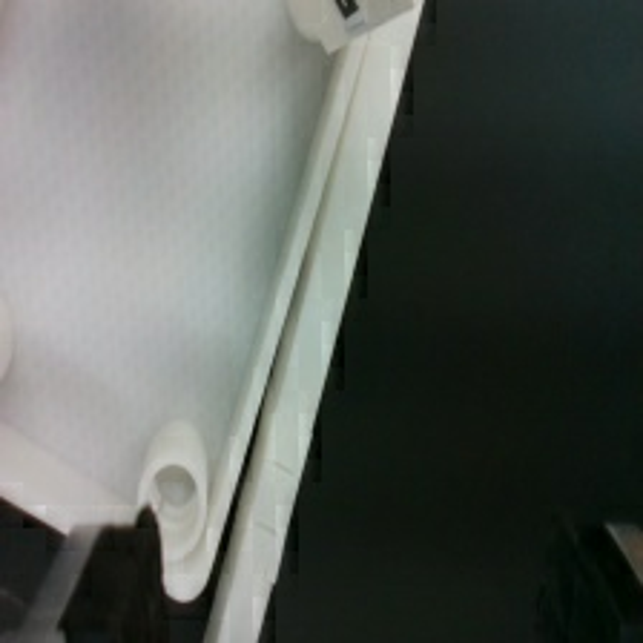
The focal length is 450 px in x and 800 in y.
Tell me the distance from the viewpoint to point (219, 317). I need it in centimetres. Somewhere near 24 cm.
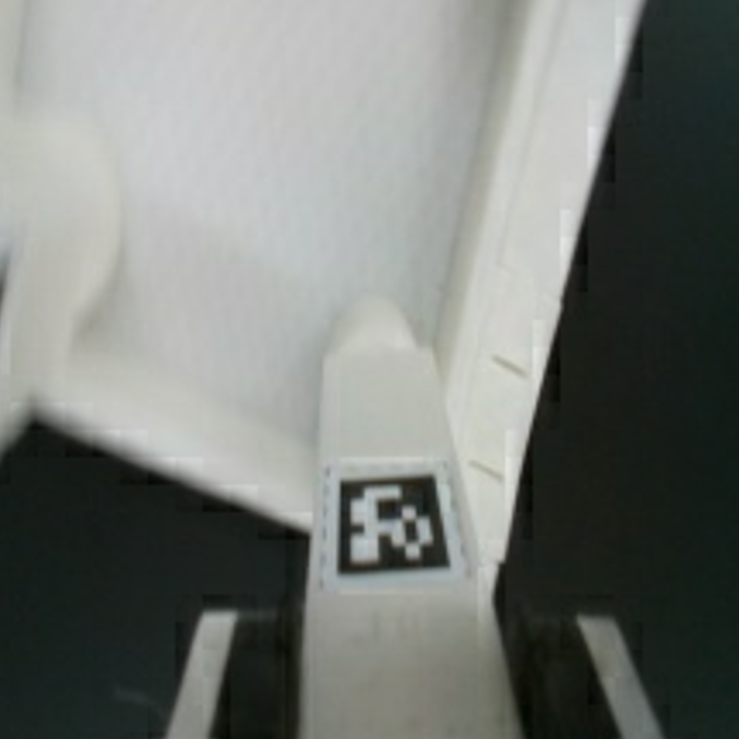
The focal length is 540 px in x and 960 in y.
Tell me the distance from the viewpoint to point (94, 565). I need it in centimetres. Somewhere near 20 cm.
